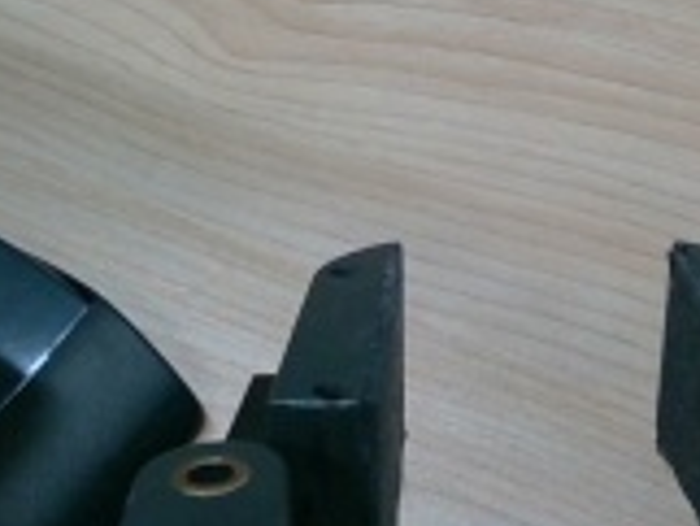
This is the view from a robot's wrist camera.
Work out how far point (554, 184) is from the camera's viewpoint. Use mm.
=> 195 millimeters.
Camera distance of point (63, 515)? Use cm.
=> 16.0 centimeters.
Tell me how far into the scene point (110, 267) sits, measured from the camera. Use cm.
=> 20.1 centimeters.
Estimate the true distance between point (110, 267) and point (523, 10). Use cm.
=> 11.5 centimeters.
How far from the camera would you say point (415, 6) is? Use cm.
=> 23.7 centimeters.
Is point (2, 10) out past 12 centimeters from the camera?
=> Yes.
